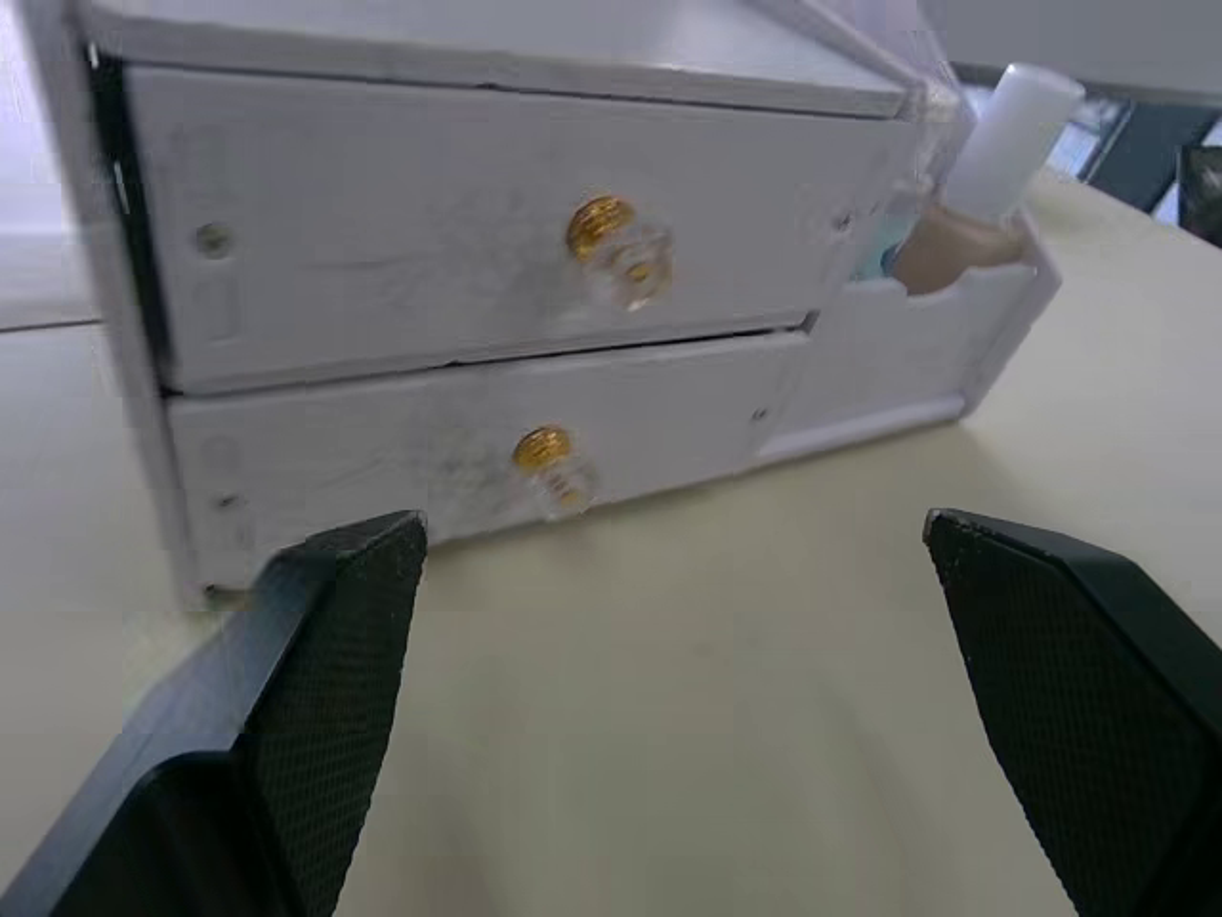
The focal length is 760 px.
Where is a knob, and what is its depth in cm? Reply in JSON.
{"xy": [621, 253], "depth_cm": 14.5}
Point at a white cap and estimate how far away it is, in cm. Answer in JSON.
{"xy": [1033, 104], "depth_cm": 22.4}
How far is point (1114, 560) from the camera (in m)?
0.07
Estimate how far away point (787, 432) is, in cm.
24.3
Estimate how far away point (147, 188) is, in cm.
10.5
